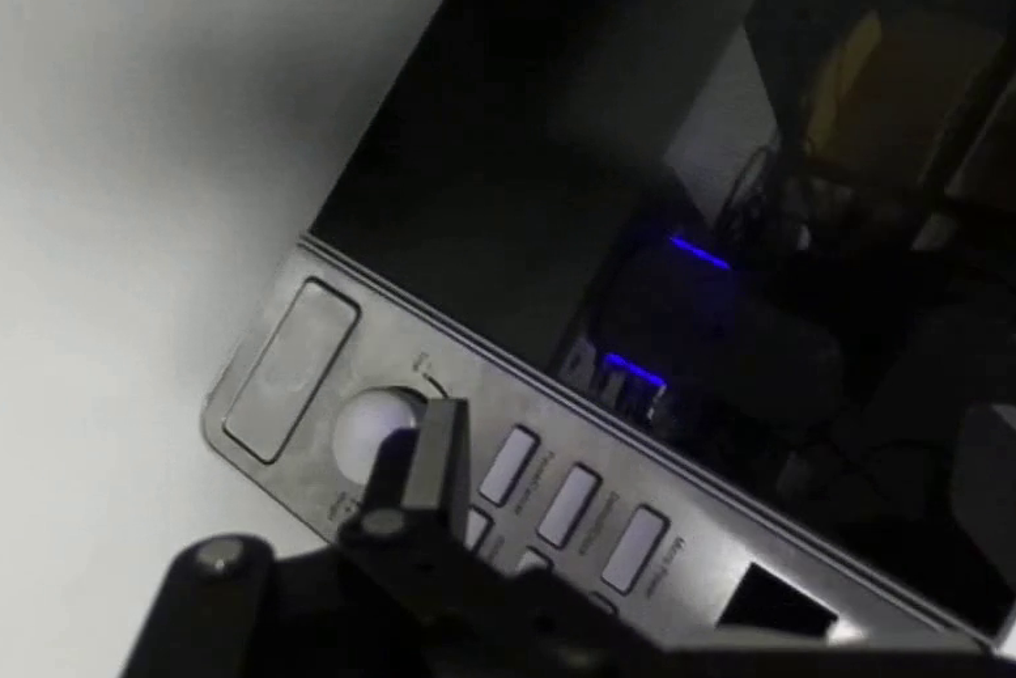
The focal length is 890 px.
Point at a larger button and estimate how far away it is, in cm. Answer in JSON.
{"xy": [270, 403], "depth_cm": 29.4}
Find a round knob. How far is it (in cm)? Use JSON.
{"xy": [357, 429], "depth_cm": 26.4}
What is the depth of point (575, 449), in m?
0.25
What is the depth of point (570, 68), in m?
0.28
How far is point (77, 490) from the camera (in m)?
0.30
